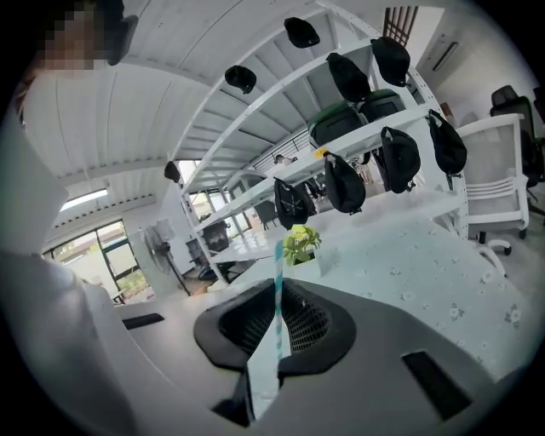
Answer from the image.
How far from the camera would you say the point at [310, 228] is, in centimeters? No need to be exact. 34 centimeters
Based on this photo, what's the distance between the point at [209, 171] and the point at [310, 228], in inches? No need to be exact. 44 inches
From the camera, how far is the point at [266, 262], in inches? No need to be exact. 23 inches
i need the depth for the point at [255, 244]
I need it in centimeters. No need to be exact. 113 centimeters
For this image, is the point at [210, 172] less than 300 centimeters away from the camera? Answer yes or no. Yes
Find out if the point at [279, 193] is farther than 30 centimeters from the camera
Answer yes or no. Yes
